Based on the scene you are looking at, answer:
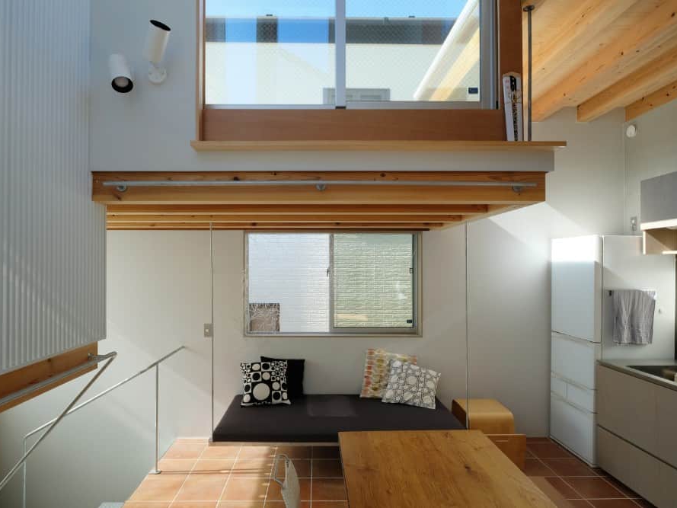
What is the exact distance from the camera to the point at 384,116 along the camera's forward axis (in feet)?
8.17

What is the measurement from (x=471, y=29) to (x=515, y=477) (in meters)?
2.31

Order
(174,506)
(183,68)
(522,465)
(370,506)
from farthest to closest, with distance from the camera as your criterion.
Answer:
(522,465) → (174,506) → (183,68) → (370,506)

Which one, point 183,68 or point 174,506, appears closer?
point 183,68

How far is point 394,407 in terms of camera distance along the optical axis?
4181 mm

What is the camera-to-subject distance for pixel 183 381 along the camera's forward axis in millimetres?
4638

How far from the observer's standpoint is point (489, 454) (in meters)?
2.42

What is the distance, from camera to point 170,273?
4.65 m

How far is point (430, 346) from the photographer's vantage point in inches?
186

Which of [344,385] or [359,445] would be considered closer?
[359,445]

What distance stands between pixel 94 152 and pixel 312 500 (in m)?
2.79

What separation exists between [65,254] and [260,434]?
215cm

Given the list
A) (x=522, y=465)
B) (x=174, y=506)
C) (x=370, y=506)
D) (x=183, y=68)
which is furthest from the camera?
(x=522, y=465)

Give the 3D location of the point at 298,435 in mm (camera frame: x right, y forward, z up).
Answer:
(-317, 3624, -1416)

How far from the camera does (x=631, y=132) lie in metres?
4.47

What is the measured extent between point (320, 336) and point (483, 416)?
1.66 metres

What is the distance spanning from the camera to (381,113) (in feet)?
8.18

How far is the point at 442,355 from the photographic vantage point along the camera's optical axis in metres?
4.73

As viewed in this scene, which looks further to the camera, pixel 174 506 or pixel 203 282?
pixel 203 282

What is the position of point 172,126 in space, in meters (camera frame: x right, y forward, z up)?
(-0.85, 2.35, 0.65)

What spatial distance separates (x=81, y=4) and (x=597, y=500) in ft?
15.3

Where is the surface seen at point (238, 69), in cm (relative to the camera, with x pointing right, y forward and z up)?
(-55, 253, 101)

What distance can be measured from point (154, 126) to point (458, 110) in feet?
5.29
